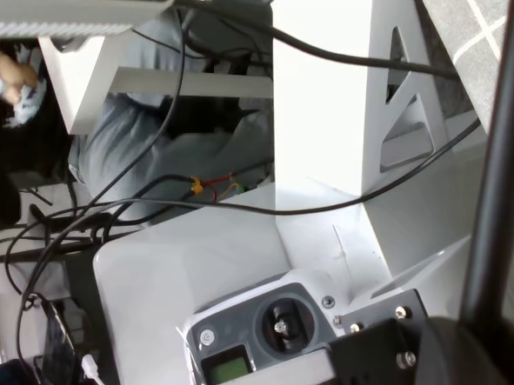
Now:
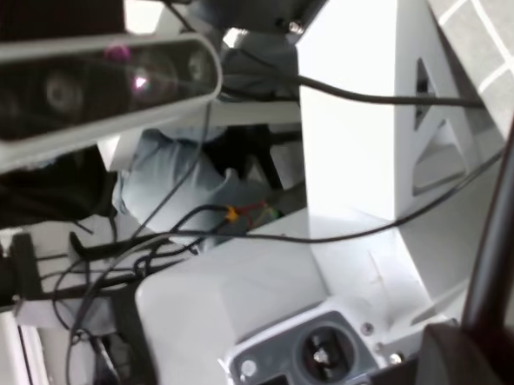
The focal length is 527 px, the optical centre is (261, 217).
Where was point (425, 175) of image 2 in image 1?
[392, 156]
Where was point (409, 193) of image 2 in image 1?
[376, 169]
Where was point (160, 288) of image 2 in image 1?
[119, 255]
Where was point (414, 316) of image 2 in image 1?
[374, 291]
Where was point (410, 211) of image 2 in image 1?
[376, 187]
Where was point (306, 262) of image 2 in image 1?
[270, 234]
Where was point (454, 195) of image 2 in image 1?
[420, 173]
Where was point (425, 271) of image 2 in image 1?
[388, 247]
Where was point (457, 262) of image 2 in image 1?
[419, 239]
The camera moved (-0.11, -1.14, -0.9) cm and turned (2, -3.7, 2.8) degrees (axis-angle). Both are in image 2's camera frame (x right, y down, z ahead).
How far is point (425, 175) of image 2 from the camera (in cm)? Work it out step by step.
In image 1: (392, 156)
Lens distortion: small
With the camera's turn undone = (392, 156) rotated by (-2, 3.7, -2.8) degrees = (425, 166)
Disparity in y = 166 - 175 = -9 px, too small to triangulate
Depth by eye ≈ 48.5 cm
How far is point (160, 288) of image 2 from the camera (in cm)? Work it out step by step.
In image 1: (119, 255)
Lens distortion: small
With the camera's turn undone = (119, 255) rotated by (-2, 3.7, -2.8) degrees = (157, 279)
Disparity in y = 279 - 288 = -9 px, too small to triangulate
Depth by eye ≈ 54.8 cm
